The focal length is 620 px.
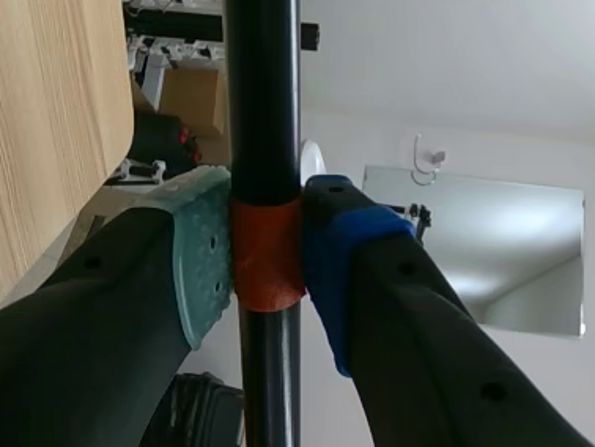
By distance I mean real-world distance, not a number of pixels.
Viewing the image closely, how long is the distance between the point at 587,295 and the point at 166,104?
1.775 m

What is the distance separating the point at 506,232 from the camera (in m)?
2.448

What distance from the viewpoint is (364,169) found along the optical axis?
2.586 m

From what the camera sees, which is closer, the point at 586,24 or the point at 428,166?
the point at 586,24

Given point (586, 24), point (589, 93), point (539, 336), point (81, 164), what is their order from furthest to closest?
point (539, 336) > point (589, 93) > point (586, 24) > point (81, 164)

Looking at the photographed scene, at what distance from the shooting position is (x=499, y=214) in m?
2.466

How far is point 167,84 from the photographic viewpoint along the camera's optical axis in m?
2.352

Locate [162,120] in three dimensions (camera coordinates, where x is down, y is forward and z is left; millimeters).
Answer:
(-370, 2212, 481)

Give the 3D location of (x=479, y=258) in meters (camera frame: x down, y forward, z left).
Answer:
(0.141, 2.445, -0.724)

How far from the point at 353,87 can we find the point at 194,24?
0.777 metres

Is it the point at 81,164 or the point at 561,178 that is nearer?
the point at 81,164

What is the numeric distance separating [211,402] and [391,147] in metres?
1.237

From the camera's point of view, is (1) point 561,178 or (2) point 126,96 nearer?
(2) point 126,96

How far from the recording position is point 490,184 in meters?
2.494

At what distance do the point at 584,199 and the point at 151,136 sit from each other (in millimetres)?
1700

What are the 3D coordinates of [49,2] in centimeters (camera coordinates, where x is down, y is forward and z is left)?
(-17.0, 46.9, 19.1)

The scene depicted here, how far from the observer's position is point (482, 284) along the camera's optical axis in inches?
95.39

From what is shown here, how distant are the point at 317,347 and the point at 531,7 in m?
1.453

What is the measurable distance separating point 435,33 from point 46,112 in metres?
1.684

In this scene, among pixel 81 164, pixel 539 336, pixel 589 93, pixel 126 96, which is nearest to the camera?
pixel 81 164

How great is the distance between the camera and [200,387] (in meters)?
2.095

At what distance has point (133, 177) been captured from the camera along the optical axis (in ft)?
5.635

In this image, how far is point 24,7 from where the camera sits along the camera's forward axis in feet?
1.440
